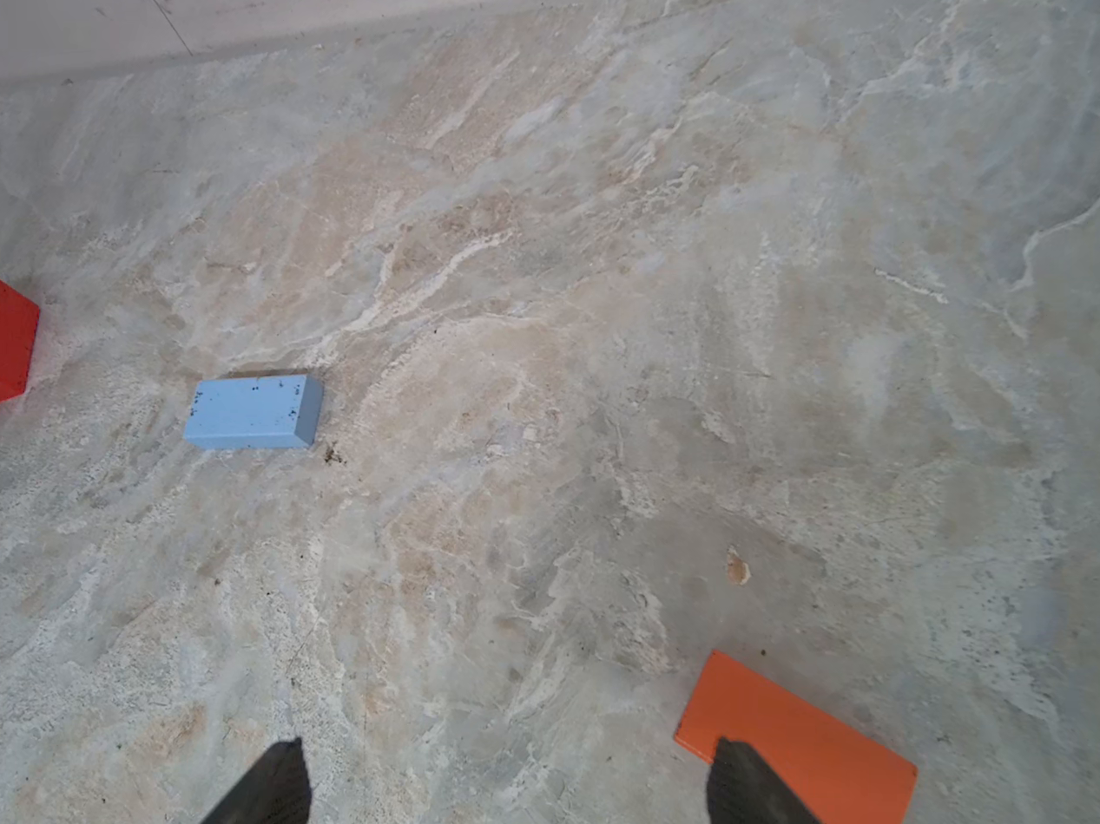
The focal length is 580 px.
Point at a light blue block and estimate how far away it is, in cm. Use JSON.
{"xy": [252, 414], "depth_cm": 26.9}
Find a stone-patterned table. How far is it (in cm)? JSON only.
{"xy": [603, 243], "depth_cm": 27.3}
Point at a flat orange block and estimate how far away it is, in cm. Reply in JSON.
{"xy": [812, 748], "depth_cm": 17.1}
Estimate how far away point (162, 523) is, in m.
0.28
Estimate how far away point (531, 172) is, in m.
0.30
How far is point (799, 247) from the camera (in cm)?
24.7
